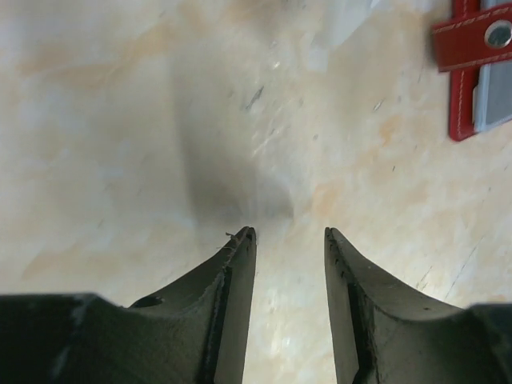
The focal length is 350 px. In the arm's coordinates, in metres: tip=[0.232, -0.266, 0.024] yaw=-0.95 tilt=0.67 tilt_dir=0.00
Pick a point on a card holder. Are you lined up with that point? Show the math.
Card holder: at (472, 36)
Going straight down, the gripper lands at: (274, 222)
Offset right in the image ≈ 0.075 m
Offset up in the image ≈ 0.081 m
Image right, in the arm's axes = (cos(yaw), sin(yaw)) = (cos(-0.95), sin(-0.95)) = (0.582, -0.813)
Image up, in the arm's axes = (-sin(yaw), cos(yaw)) = (0.813, 0.582)
Move = offset right × image right + offset up × image up = 0.075 × (0.582, -0.813) + 0.081 × (0.813, 0.582) = (0.110, -0.014) m
Target = tip + move = (0.232, -0.266) + (0.110, -0.014) = (0.342, -0.280) m
Length of the move = √(0.110² + (-0.014)²) = 0.111 m
Lined up (within 0.02 m)? 0.111 ≥ 0.02, so no
